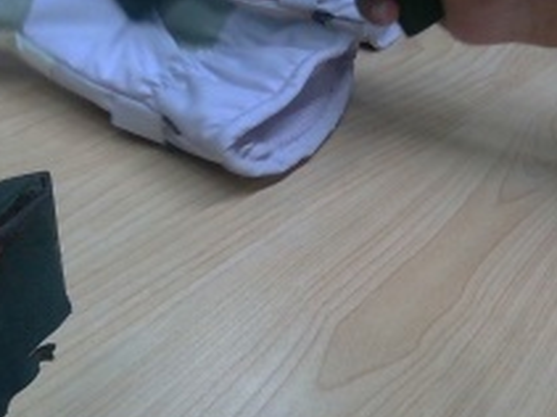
Is distance camera to pixel (204,101) smaller than 15 centimeters?
A. Yes
B. No
B
Along the viewing direction, how far away is pixel (344,38)?
A. 26.9 centimeters
B. 37.7 centimeters
A
Estimate depth: pixel (386,373).
A. 8.7 centimeters
B. 16.5 centimeters
B
pixel (22,238) further than 4 centimeters from cam
A. No
B. Yes
B
Looking at this photo, what's the depth of pixel (104,349)?
A. 16.3 centimeters
B. 34.8 centimeters
A
